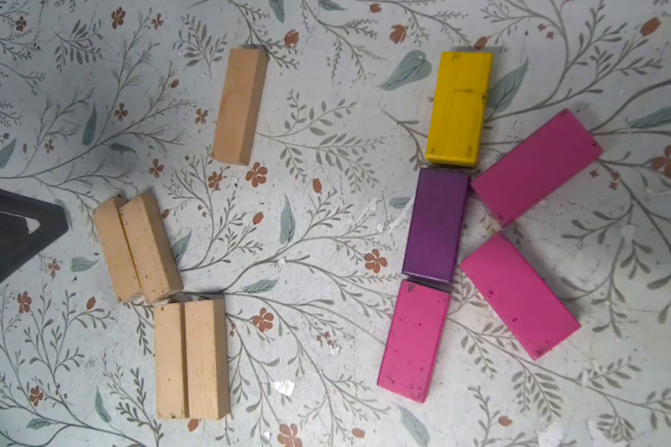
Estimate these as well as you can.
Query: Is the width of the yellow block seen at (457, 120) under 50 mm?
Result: Yes
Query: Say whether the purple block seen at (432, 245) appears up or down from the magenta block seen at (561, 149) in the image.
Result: Down
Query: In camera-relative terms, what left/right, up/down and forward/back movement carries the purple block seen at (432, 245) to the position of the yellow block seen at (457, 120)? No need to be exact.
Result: 14 mm right, 67 mm up and 1 mm back
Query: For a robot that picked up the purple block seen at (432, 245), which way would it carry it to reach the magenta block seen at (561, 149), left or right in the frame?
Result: Right
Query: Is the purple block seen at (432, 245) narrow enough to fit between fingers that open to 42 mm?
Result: Yes
